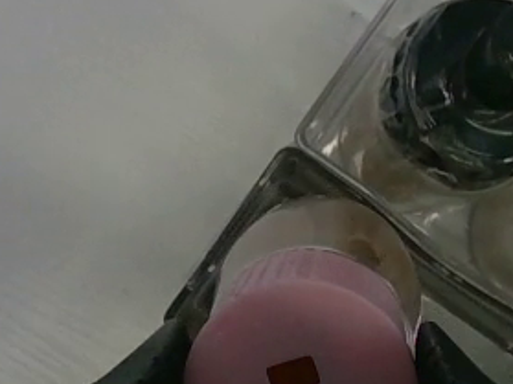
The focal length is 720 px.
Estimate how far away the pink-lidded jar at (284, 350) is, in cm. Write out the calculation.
Physical size: about 4.0 cm
Opposite edges: (192, 346), (412, 356)
Apparent size = sqrt((412 - 192)^2 + (356 - 346)^2) = 220 px
Distance from the camera = focal length * physical size / apparent size = 720 * 4.0 / 220 = 13.1 cm
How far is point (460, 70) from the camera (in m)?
0.207
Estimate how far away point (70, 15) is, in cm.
31.2
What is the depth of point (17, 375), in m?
0.310
